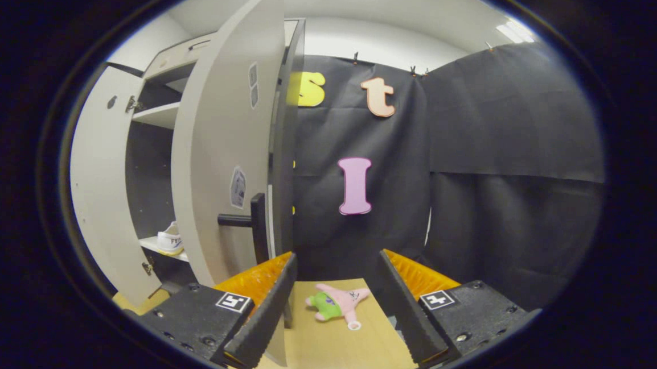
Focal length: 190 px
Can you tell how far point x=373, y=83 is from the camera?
880 millimeters
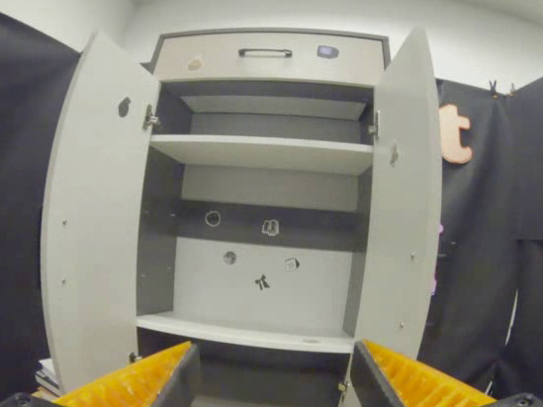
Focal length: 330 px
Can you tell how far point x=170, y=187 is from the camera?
783 millimeters
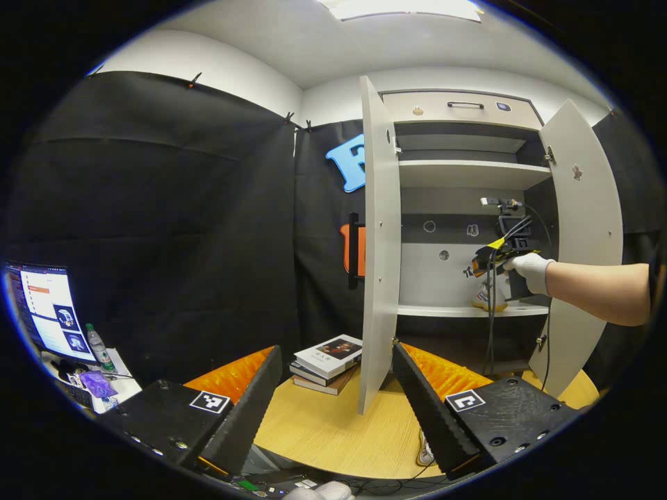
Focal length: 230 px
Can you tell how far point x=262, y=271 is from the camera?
890 millimeters
